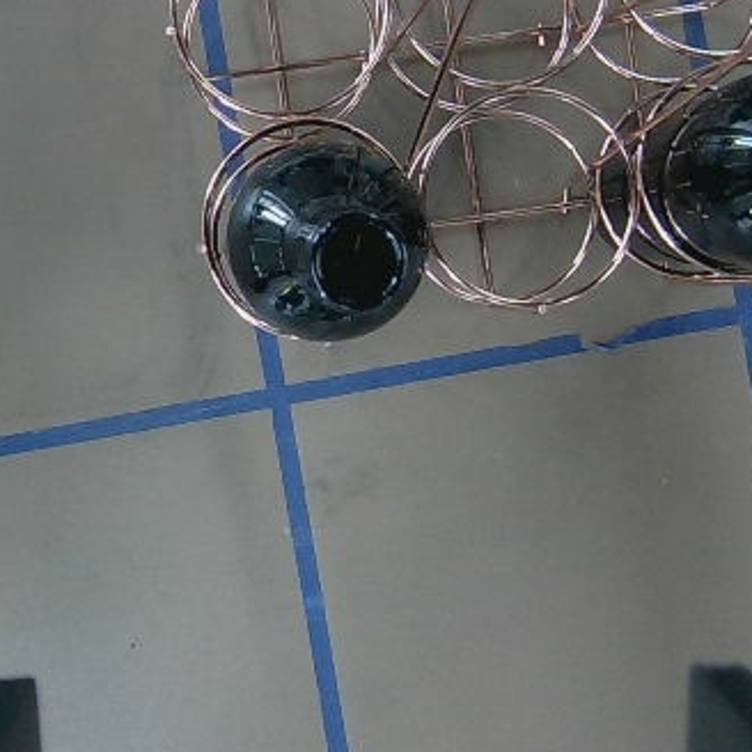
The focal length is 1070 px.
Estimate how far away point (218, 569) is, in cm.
53.1
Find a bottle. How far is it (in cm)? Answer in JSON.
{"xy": [326, 223], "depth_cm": 27.8}
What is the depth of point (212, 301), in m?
0.53
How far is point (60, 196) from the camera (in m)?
0.53
